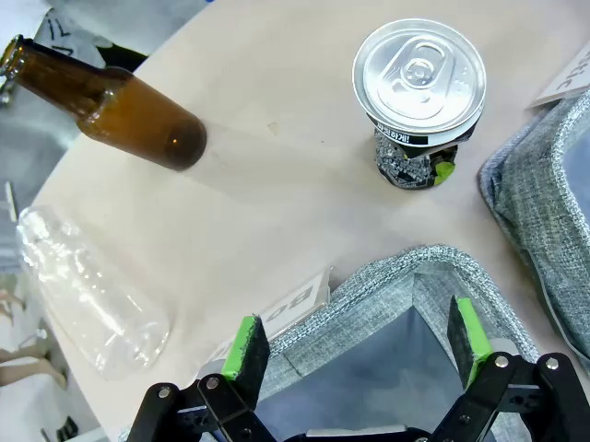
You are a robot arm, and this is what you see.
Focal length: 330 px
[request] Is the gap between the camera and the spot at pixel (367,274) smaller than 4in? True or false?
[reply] False.
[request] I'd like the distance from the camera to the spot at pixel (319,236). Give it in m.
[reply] About 0.252m.
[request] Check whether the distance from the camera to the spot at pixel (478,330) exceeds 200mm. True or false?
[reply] False.
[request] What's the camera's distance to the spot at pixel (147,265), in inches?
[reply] 11.6in from the camera.
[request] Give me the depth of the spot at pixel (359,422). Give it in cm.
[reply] Looks like 22.3cm.
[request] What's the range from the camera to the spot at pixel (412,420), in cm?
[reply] 21.2cm, roughly.
